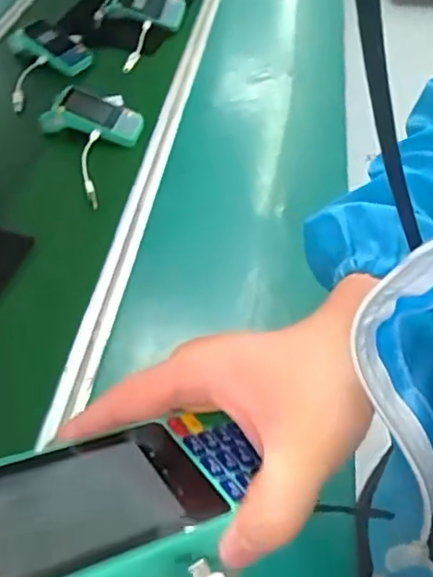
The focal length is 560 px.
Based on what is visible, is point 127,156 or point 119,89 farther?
point 119,89

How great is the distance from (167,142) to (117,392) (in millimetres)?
785

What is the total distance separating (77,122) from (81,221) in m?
0.20

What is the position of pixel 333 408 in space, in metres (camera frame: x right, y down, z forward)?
(0.052, 0.053, 0.264)

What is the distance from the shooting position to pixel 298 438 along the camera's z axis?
25.6 centimetres

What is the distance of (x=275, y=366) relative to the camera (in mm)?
265

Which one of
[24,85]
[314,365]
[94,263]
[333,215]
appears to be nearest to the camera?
[314,365]

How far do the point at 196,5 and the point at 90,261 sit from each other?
2.319 ft

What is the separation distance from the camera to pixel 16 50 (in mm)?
1061

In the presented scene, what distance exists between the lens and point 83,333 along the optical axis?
2.381ft

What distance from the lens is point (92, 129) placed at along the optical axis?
93.0 cm

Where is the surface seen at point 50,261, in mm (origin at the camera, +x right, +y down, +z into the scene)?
(-247, -40, 826)

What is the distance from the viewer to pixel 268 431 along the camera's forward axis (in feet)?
0.84

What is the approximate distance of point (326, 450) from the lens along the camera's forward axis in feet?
0.84

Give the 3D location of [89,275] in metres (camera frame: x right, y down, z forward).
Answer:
(-0.196, -0.020, 0.860)

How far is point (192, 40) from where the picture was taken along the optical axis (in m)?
1.18

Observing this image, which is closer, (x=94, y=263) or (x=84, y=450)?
(x=84, y=450)

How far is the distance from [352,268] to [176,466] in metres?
0.14

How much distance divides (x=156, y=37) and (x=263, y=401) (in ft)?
3.55

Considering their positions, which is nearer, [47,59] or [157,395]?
[157,395]

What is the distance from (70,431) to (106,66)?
3.238 ft

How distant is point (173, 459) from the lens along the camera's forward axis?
285mm

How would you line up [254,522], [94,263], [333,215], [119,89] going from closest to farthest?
[254,522] < [333,215] < [94,263] < [119,89]
